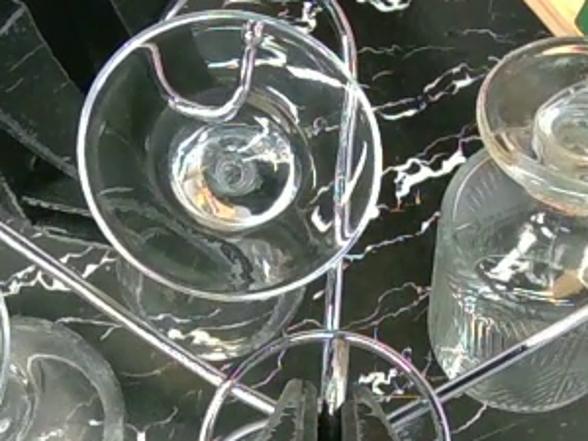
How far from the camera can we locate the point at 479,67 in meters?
0.617

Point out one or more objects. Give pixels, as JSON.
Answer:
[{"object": "rack", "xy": [334, 357]}, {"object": "held glass", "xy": [232, 171]}]

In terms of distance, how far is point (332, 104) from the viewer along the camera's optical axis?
0.632ft

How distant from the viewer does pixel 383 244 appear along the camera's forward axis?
0.547m

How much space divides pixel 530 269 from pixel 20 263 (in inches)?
15.92

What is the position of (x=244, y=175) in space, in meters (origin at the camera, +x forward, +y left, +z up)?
(0.191, 0.012, 0.011)

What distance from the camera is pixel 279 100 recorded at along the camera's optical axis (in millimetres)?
194

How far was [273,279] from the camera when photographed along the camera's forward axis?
0.599ft

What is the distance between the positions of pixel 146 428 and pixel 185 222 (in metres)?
0.334

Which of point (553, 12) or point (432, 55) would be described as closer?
point (553, 12)

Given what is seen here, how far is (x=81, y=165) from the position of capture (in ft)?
0.580

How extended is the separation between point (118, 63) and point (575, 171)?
11.2cm

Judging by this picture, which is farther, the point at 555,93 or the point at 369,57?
the point at 369,57

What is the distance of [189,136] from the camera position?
19.1 centimetres

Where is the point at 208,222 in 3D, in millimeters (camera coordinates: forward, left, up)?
(186, 20, -1)

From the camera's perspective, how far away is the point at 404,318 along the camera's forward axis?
0.523m

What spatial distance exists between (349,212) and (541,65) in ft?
0.210

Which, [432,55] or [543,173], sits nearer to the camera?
[543,173]
